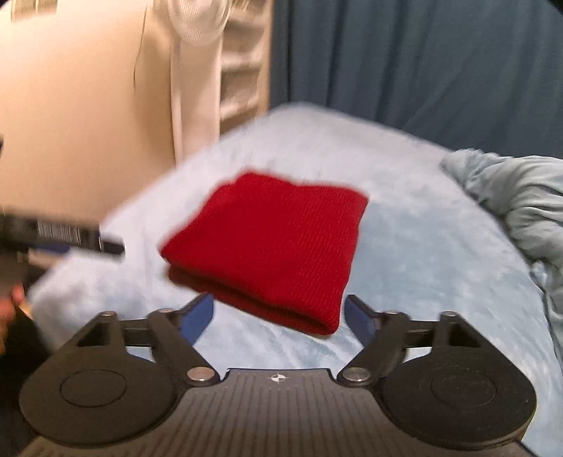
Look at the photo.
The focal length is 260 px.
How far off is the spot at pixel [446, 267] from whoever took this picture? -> ~0.454 metres
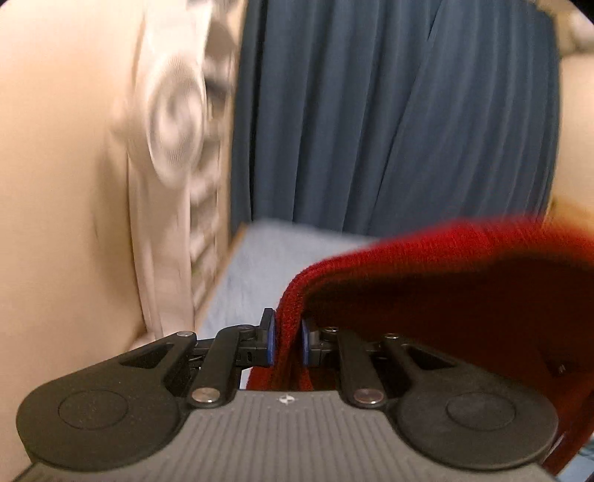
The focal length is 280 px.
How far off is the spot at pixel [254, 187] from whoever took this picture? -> ~1.311 metres
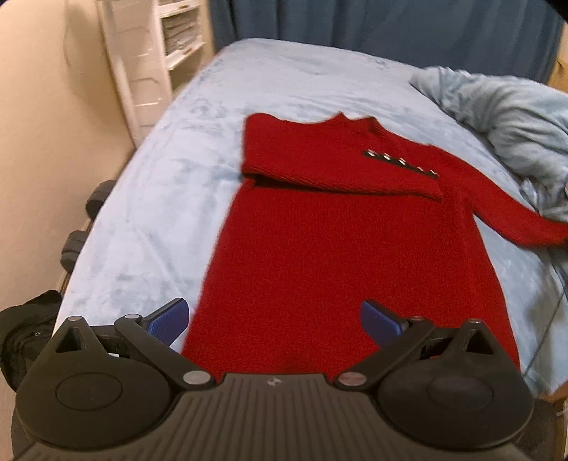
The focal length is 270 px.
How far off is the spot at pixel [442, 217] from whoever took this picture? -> ~0.401 metres
